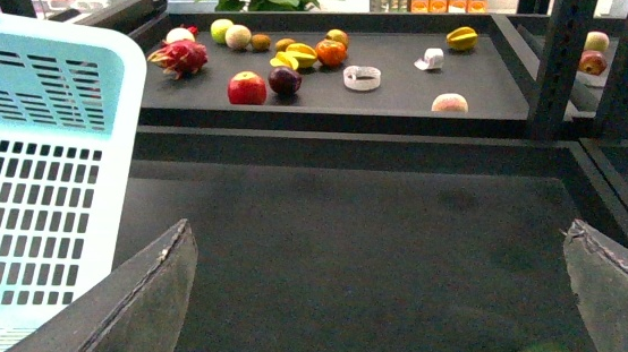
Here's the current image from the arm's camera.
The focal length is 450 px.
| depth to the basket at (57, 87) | 0.417 meters |
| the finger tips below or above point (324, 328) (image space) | above |
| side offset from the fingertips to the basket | 0.267 meters to the left |
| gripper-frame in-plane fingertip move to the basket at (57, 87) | 0.267 meters to the left, 0.105 meters down |
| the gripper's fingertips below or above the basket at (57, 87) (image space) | below |
